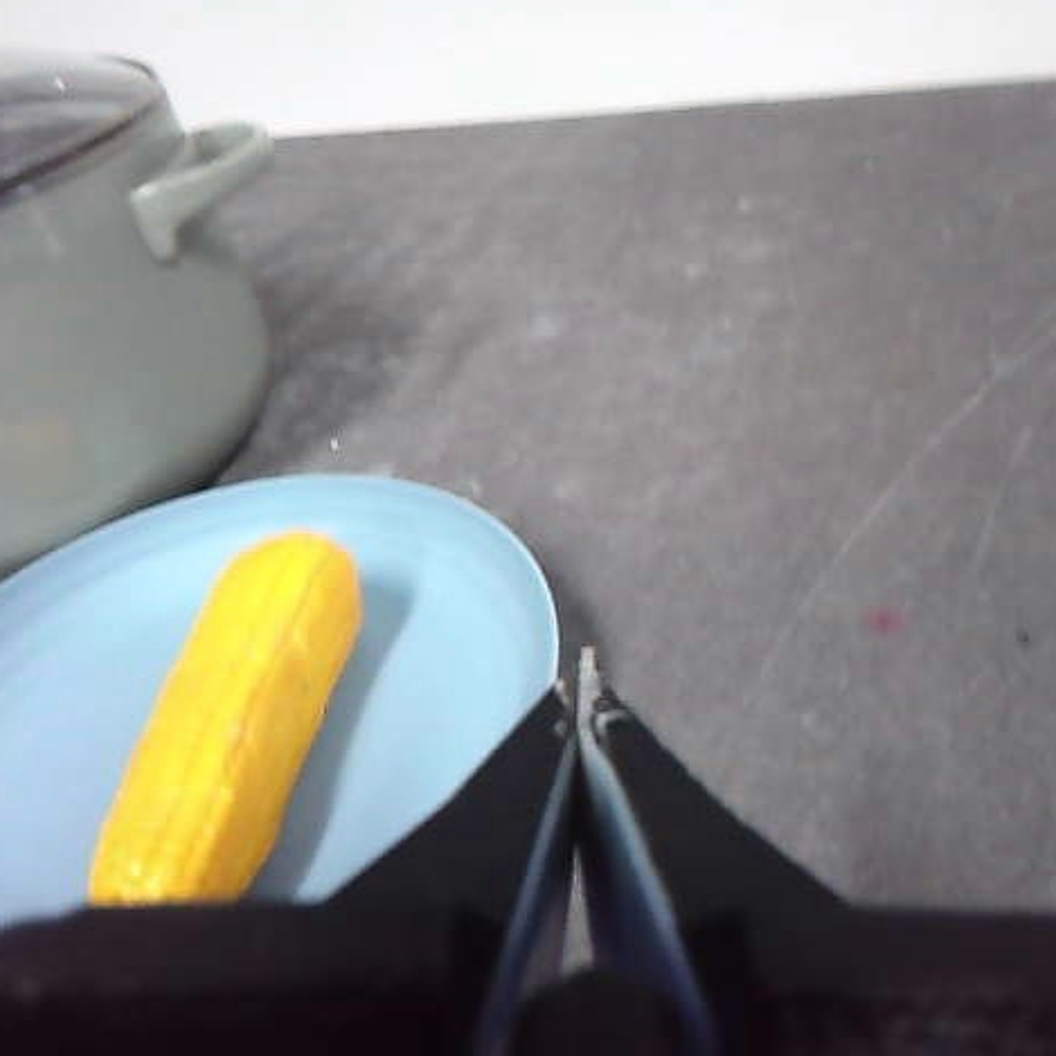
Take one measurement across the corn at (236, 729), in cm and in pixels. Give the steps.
True span: about 4.0 cm
Endpoints: (159, 698), (305, 758)
Apparent span = sqrt((305 - 159)^2 + (758 - 698)^2) = 158 px
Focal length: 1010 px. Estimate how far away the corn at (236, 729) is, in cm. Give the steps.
Distance = focal length * true span / apparent span = 1010 * 4.0 / 158 = 25.6 cm
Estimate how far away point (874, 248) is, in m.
0.500
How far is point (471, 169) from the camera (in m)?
0.684
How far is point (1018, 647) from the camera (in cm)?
28.3
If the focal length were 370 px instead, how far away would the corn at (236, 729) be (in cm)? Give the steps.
Distance = focal length * true span / apparent span = 370 * 4.0 / 158 = 9.4 cm
